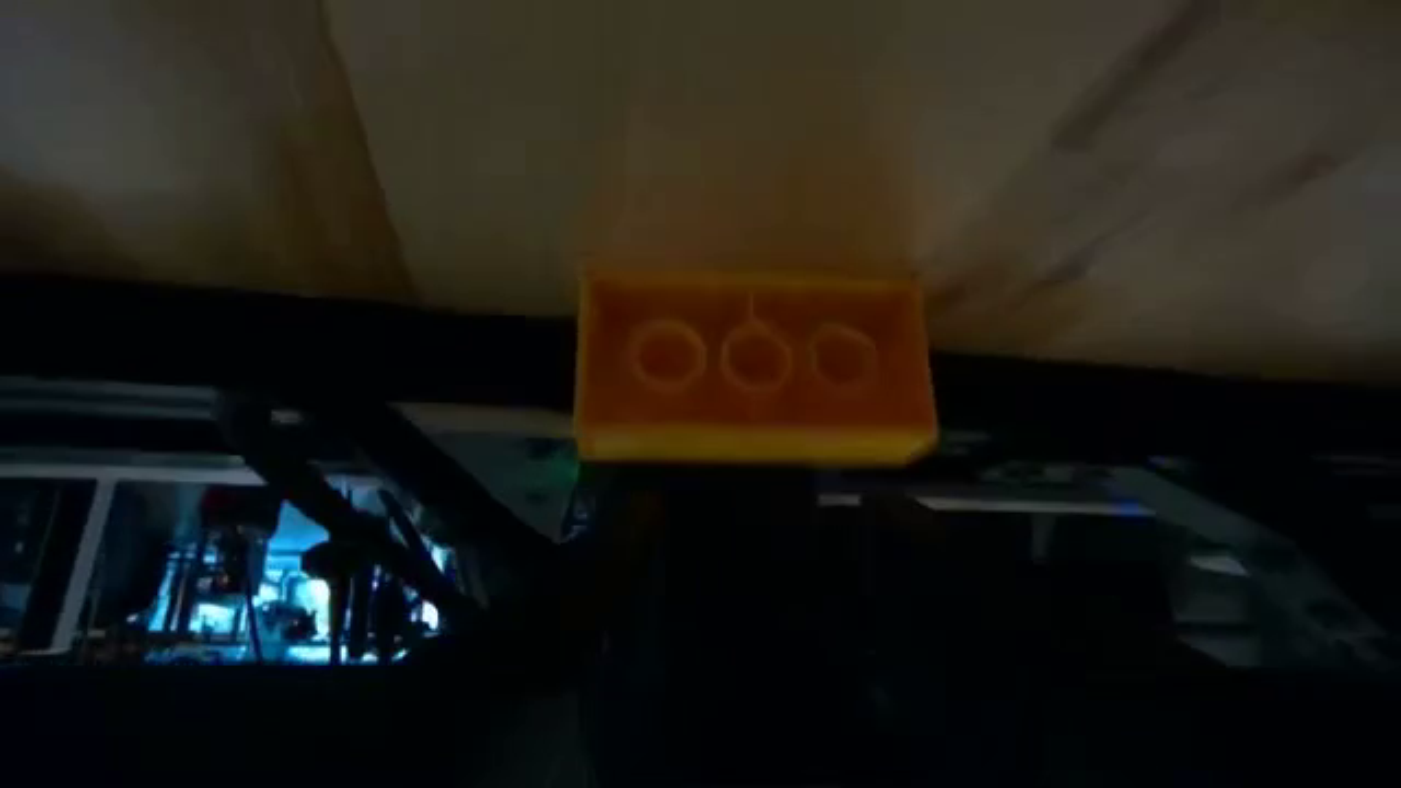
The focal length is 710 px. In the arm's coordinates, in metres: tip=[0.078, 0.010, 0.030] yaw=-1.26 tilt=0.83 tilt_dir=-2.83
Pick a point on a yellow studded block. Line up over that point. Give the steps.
Yellow studded block: pixel (751, 366)
Spot straight below the gripper: (765, 362)
Error right in the image ≈ -0.002 m
Error up in the image ≈ -0.004 m
Image right, in the arm's axes = (cos(yaw), sin(yaw)) = (cos(-1.26), sin(-1.26)) = (0.306, -0.952)
Image up, in the arm's axes = (-sin(yaw), cos(yaw)) = (0.952, 0.306)
Move = error right · image right + error up · image up = -0.002 · (0.306, -0.952) + (-0.004) · (0.952, 0.306) = (-0.004, 0.001) m
New position = tip + move = (0.078, 0.010) + (-0.004, 0.001) = (0.074, 0.011) m
Distance to move = √((-0.004)² + 0.001²) = 0.004 m
Lined up before the move (within 0.02 m)? 0.004 < 0.02, so yes
